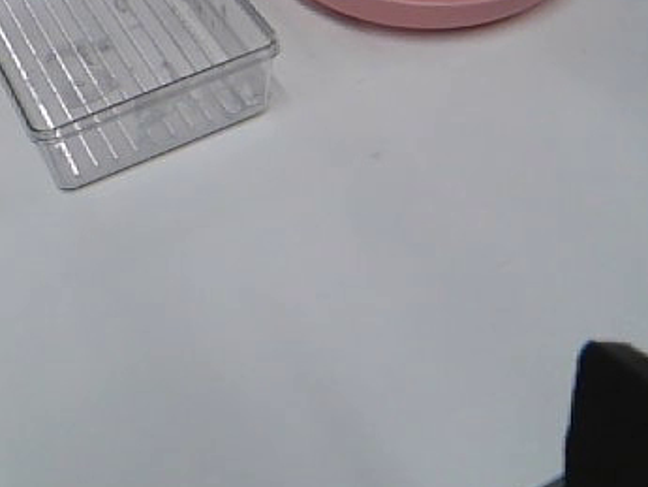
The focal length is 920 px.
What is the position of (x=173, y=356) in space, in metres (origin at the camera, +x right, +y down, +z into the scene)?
(-0.066, 0.049, 0.406)

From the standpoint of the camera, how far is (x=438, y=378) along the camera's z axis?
1.330ft

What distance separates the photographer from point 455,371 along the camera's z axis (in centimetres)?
40.7

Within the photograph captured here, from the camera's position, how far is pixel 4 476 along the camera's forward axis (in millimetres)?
371

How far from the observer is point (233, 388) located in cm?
39.8

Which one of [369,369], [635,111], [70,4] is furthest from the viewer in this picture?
[70,4]

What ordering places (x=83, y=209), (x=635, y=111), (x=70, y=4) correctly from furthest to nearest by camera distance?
(x=70, y=4), (x=635, y=111), (x=83, y=209)

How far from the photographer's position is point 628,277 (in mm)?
439

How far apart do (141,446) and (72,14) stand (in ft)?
0.927

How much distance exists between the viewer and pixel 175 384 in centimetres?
39.8

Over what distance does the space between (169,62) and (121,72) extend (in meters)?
0.028

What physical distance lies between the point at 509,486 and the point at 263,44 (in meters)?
0.240

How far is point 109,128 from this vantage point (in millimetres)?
449

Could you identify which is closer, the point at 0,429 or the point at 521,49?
the point at 0,429

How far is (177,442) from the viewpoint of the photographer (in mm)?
383

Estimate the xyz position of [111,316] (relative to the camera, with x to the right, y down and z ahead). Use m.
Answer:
(-0.096, 0.033, 0.416)

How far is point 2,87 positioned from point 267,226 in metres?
0.180

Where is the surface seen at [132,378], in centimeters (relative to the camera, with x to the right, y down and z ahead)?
(-8.2, 5.8, 39.8)

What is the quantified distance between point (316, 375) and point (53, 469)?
0.115 m

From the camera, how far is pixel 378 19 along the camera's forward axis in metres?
0.527

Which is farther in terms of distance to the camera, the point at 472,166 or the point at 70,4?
the point at 70,4

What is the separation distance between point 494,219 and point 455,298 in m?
0.051

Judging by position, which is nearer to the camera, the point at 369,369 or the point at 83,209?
the point at 369,369
